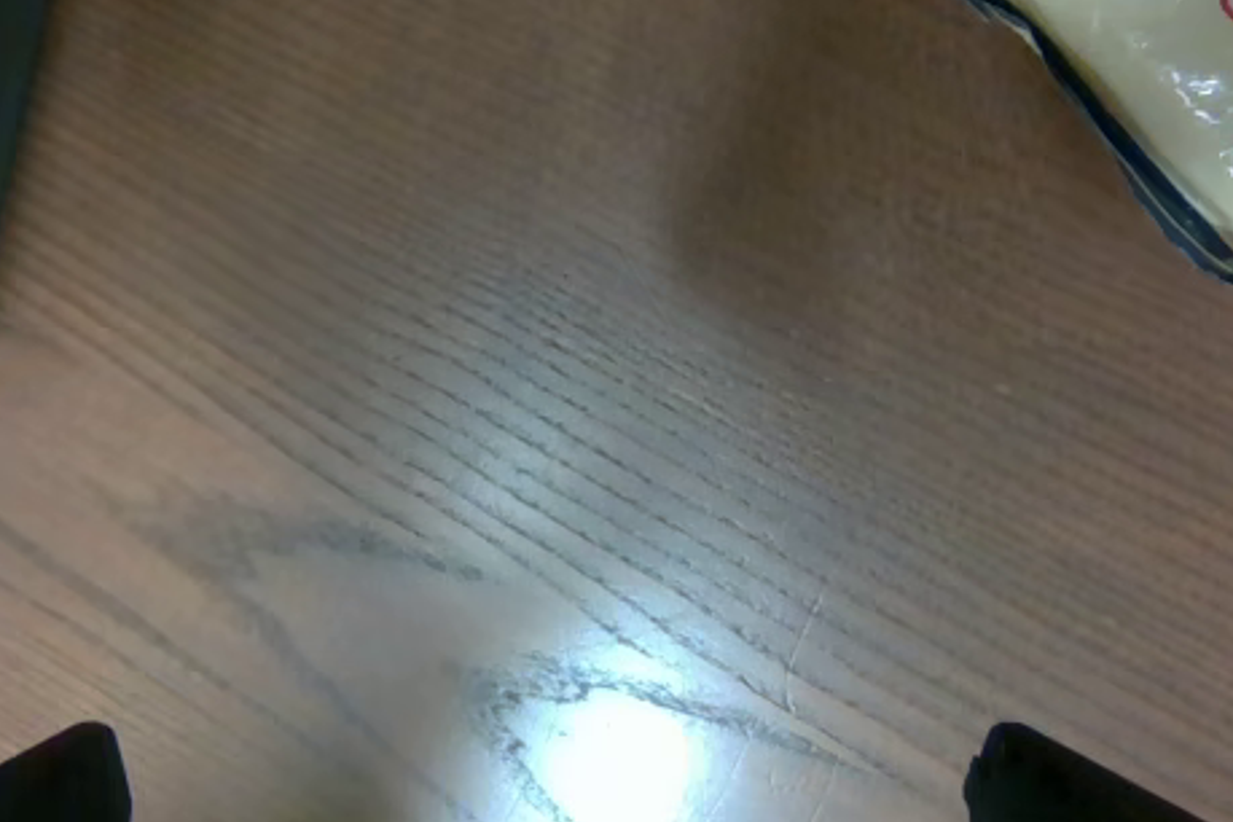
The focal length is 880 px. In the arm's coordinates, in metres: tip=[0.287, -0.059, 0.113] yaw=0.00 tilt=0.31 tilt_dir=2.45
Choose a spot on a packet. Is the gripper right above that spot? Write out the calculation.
Packet: pixel (1220, 76)
Going straight down, the gripper lands at: (658, 477)
Gap right in the image: about 0.087 m
Gap up in the image: about 0.082 m
Image right, in the arm's axes = (cos(yaw), sin(yaw)) = (cos(0.00), sin(0.00)) = (1.000, 0.000)
Image up, in the arm's axes = (-sin(yaw), cos(yaw)) = (0.000, 1.000)
Move = gap right * image right + gap up * image up = 0.087 * (1.000, 0.000) + 0.082 * (0.000, 1.000) = (0.087, 0.082) m
New position = tip + move = (0.287, -0.059) + (0.087, 0.082) = (0.374, 0.023) m
Distance to move = sqrt(0.087^2 + 0.082^2) = 0.120 m
Lined up (within 0.02 m)? 0.120 >= 0.02, so no
